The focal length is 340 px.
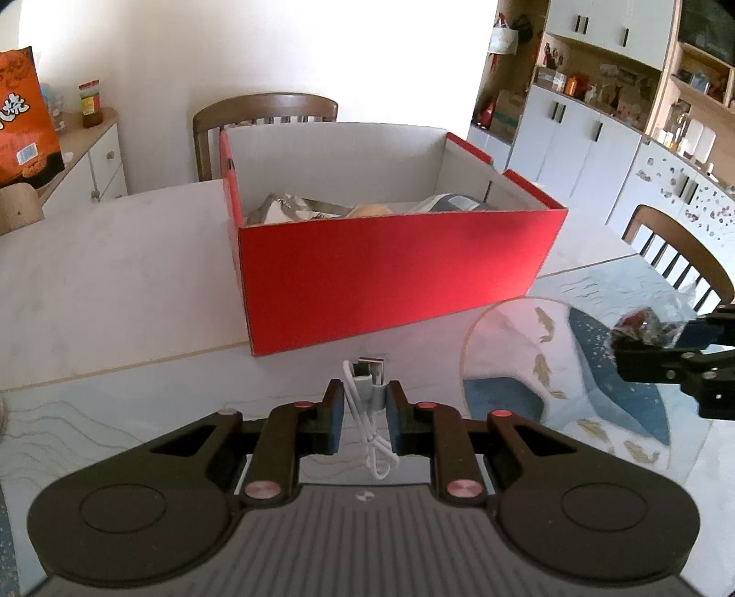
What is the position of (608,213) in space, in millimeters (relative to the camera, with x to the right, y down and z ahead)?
(1577, -598, 1748)

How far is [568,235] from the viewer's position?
47.6 centimetres

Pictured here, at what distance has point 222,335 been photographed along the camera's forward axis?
0.249 m

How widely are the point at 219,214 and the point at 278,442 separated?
0.359 metres

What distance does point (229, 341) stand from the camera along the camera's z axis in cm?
24.5

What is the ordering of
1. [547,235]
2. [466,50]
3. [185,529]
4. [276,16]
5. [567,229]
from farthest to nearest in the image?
[466,50]
[276,16]
[567,229]
[547,235]
[185,529]

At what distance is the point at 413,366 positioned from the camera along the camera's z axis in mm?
253

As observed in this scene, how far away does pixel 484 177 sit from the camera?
351 millimetres

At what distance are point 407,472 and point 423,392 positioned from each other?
0.210 feet

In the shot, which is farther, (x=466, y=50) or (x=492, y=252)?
(x=466, y=50)

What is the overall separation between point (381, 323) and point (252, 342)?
10.0 centimetres

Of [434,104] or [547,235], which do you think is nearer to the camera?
[547,235]

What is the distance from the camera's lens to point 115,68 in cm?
60.0

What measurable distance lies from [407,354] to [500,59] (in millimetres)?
3197

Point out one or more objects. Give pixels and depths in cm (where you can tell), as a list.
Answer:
- white USB cable [367, 413]
- red box [394, 271]: 22.8 cm

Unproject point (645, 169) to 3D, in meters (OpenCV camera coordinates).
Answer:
(1.665, -0.814, 1.402)

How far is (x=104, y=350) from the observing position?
215 millimetres

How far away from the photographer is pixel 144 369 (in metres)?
0.213
